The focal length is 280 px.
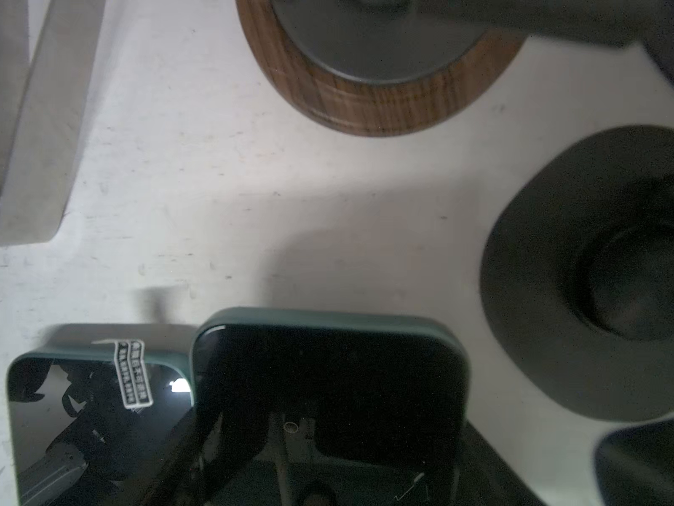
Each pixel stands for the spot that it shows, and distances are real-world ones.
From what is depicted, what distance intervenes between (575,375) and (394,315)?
0.060 meters

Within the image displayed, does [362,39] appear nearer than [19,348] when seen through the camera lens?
Yes

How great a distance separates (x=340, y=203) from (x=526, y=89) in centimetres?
6.6

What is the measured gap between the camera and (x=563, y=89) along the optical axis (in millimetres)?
89

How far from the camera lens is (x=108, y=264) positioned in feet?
0.330

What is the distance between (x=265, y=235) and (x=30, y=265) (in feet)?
0.301

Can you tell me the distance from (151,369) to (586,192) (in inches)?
5.78

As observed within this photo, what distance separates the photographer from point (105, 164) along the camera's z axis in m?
0.098

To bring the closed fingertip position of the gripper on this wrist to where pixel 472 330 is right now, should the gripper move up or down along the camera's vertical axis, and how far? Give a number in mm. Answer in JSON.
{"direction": "up", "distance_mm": 25}

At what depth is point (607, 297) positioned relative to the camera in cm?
8.8

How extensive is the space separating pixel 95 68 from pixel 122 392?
0.105m

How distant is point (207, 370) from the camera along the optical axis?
0.071 metres

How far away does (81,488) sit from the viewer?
9.9 centimetres

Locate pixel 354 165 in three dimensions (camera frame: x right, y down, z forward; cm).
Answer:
(0.6, -2.7, 9.4)

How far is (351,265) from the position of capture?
0.317ft

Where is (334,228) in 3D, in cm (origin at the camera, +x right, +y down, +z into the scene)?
(-0.1, -0.8, 9.6)

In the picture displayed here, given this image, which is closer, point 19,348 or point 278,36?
point 278,36

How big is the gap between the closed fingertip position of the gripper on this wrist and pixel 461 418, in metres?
0.045

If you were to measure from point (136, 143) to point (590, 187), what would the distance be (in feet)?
0.491

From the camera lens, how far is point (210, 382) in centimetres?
7.2

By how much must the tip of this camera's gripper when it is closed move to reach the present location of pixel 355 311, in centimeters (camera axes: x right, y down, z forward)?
(1.1, -3.0, 0.3)

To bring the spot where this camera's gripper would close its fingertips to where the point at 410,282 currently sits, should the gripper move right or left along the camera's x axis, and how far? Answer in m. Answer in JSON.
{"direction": "right", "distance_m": 0.030}

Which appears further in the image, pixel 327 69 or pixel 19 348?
pixel 19 348

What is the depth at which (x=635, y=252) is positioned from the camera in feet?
0.280

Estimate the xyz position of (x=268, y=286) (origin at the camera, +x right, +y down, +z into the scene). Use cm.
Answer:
(-2.4, 1.1, 9.9)
